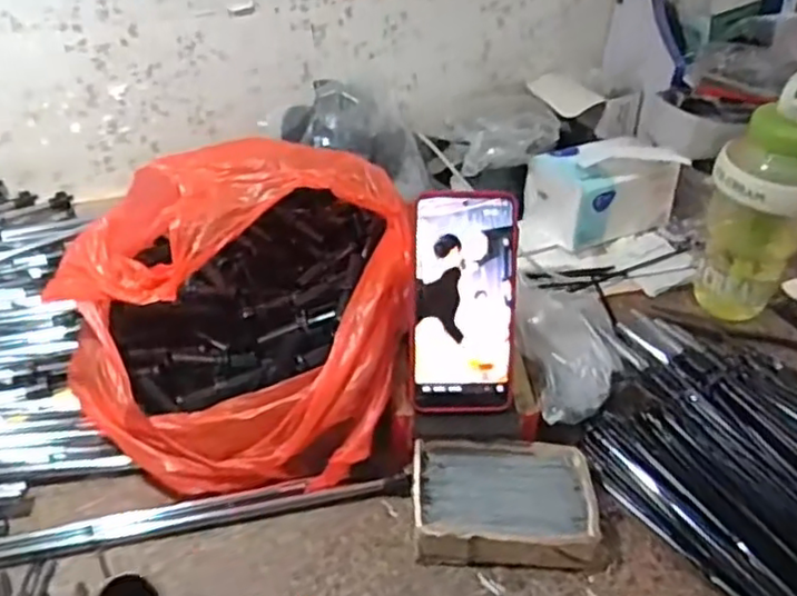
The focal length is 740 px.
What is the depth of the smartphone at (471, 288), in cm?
54.8
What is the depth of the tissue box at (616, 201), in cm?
81.6
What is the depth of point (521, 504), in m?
0.525
